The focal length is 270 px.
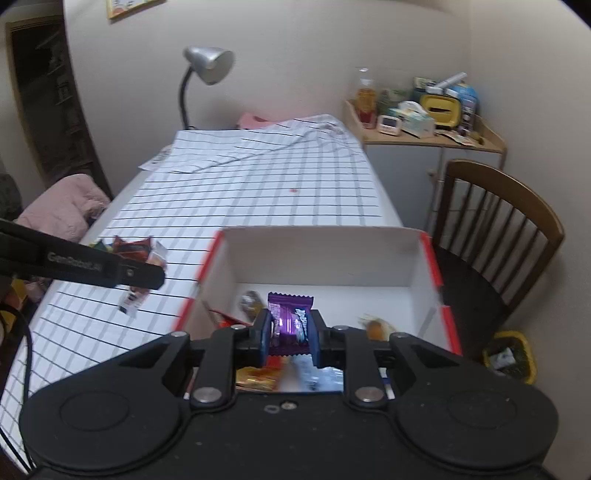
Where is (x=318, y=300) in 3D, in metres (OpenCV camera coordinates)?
(0.041, 0.070, 0.400)

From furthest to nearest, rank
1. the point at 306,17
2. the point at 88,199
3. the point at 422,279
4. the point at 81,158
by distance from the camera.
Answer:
the point at 81,158 > the point at 88,199 > the point at 306,17 > the point at 422,279

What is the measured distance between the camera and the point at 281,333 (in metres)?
0.128

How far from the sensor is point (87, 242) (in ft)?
1.927

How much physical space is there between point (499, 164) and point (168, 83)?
4.669 ft

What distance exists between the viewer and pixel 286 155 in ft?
2.703

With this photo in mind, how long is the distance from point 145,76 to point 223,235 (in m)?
1.089

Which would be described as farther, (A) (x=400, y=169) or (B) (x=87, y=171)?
(B) (x=87, y=171)

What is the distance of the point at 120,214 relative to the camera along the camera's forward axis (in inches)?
26.17

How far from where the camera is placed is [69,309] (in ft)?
1.360

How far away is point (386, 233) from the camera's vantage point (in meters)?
0.344

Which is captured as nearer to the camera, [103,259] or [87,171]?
[103,259]

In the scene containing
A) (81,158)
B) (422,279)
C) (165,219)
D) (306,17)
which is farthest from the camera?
(81,158)

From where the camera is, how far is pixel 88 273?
0.104m

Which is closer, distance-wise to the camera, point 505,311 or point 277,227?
point 277,227

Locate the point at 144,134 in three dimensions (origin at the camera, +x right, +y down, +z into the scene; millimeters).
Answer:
(-706, -569, 1107)

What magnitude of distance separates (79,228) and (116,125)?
1.807 ft

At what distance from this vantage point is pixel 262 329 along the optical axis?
0.107m

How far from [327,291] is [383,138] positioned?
65.8cm

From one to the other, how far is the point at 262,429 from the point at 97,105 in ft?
5.052

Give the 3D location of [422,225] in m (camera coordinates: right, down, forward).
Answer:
(0.535, -0.111, 1.028)

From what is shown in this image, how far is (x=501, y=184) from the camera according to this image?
0.621 metres

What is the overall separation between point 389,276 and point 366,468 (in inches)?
14.85
